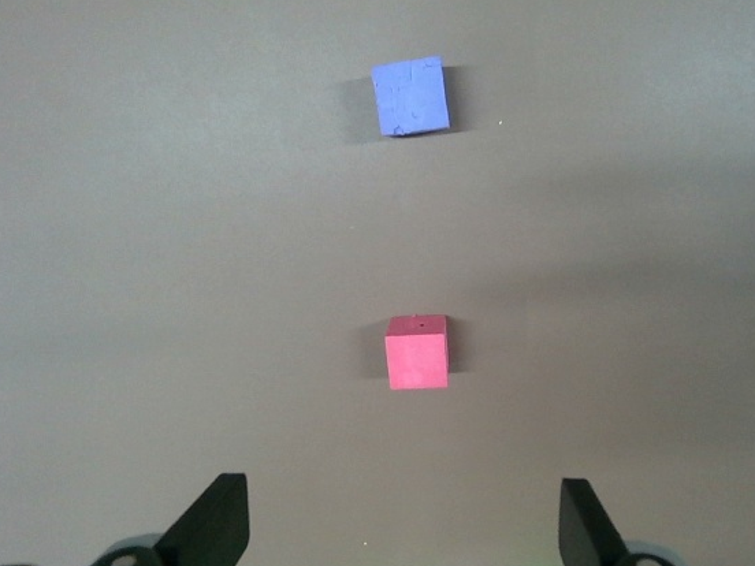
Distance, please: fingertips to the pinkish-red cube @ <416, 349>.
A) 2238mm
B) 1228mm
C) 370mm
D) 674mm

C)

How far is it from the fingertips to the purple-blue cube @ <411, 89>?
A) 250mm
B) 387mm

B)

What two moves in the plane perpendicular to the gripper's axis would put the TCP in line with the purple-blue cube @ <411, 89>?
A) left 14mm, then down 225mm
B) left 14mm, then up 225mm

B)

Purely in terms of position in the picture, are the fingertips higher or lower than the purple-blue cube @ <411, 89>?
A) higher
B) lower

B)

